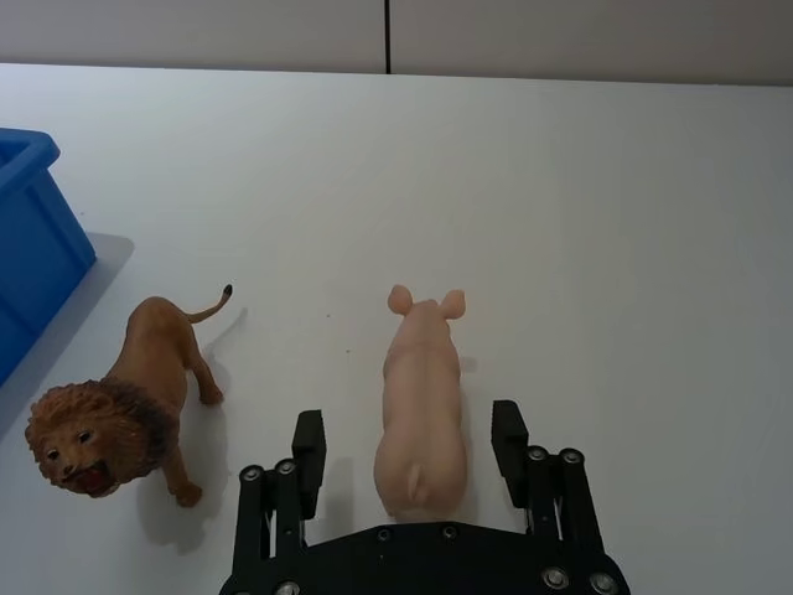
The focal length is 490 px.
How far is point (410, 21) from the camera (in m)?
0.411
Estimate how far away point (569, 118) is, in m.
0.378
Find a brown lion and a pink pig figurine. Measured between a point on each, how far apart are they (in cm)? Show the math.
Brown lion: at (119, 397), depth ~ 14.5 cm
Pink pig figurine: at (423, 373), depth ~ 17.3 cm
Gap in the image plane ~ 9.3 cm
Depth gap = 17.3 - 14.5 = 2.8 cm
Total distance = sqrt(gap in the image plane**2 + depth gap**2) = sqrt(9.3**2 + 2.8**2) = 9.7 cm
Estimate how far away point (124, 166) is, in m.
0.344
